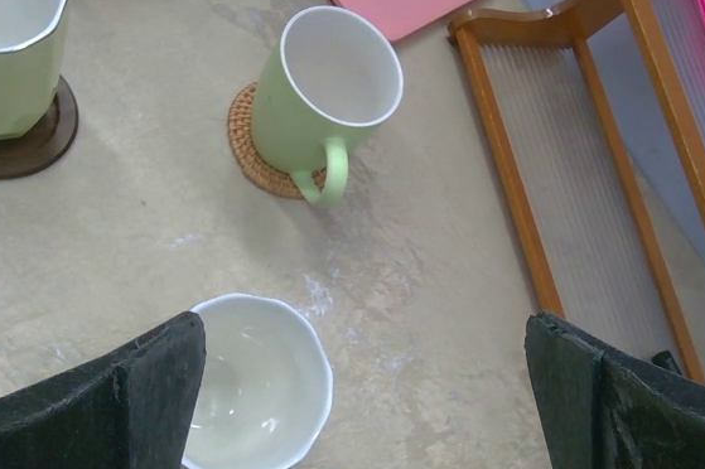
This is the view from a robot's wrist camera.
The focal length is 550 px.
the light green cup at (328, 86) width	73 mm
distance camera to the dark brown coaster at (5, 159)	324 mm
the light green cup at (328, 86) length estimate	113 mm
